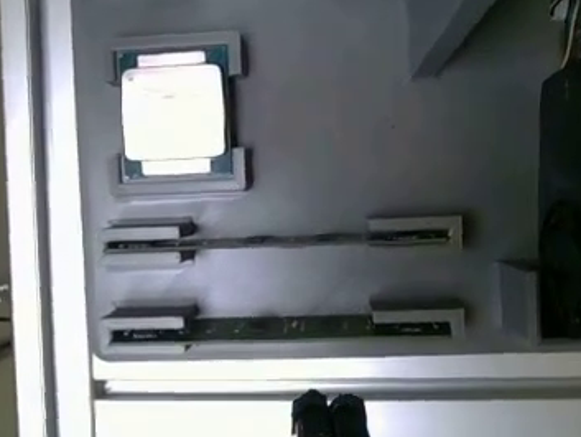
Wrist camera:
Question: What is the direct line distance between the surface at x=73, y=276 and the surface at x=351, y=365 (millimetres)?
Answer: 131 mm

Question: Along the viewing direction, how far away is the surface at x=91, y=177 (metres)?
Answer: 0.280 m

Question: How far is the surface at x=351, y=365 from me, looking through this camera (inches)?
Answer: 11.1 in

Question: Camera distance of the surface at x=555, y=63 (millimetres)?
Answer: 263 mm

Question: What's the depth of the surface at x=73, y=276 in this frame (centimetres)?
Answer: 29.0 cm

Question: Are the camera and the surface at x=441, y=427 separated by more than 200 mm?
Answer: yes

